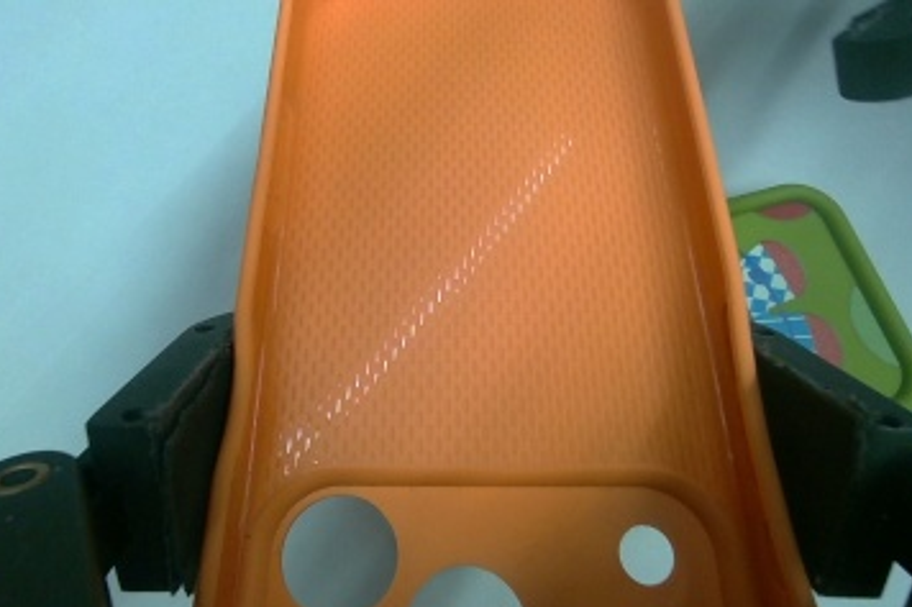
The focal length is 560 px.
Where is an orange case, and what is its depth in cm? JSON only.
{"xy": [498, 380], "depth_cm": 8.0}
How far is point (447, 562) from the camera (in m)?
0.071
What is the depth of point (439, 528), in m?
0.072
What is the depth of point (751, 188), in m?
0.184
